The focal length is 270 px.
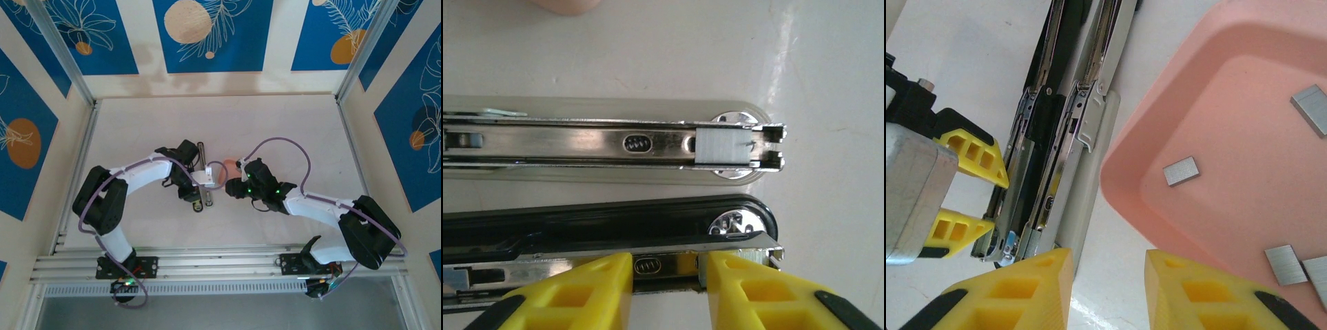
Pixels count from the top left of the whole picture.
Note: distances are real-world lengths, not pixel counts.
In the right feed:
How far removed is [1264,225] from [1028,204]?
0.501 ft

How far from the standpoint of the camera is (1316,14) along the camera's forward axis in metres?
0.121

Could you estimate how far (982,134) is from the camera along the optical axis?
0.172 m

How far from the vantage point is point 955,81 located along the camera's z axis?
1.087 feet

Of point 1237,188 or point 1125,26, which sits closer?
point 1237,188

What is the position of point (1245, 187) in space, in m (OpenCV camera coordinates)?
(0.078, 0.013, 0.150)

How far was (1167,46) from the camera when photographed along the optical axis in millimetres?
200

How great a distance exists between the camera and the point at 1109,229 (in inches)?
7.24

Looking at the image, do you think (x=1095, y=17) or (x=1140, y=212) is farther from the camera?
(x=1095, y=17)

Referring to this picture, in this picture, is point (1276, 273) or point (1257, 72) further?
point (1257, 72)

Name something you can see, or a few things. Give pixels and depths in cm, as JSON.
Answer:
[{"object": "stapler", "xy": [1065, 131], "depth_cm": 19.0}, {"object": "pink tray", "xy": [1126, 158], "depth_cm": 15.9}]

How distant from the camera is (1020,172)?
0.659 feet

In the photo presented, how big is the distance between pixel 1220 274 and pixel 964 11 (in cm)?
44.2

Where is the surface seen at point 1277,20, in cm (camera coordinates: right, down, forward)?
(8.6, -7.2, 13.4)

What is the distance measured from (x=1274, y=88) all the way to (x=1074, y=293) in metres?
0.181

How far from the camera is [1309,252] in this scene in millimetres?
130

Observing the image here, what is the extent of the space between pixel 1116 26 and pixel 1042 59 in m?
0.069

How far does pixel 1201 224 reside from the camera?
0.513 ft
